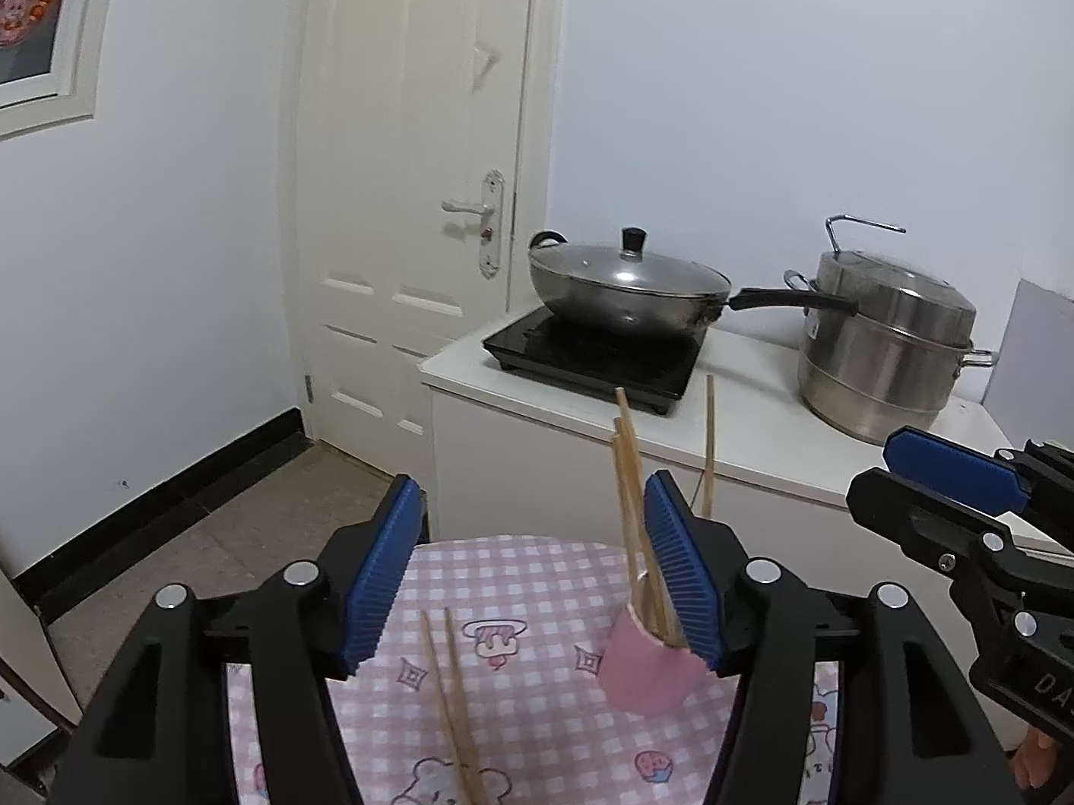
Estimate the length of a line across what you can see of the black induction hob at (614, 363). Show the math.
True size ≈ 28.7 cm
Opposite edges: (483, 346), (692, 373)
Size in the image = √((692 − 483)² + (373 − 346)²) = 211 px
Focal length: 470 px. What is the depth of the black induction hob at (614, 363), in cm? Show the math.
Depth = focal length × true size ÷ size in the image = 470 × 28.7 ÷ 211 = 63.9 cm
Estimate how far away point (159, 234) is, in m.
1.017
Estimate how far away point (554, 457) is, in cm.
59.5
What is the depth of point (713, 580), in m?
0.080
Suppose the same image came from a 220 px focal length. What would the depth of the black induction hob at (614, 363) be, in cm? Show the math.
Depth = focal length × true size ÷ size in the image = 220 × 28.7 ÷ 211 = 29.9 cm
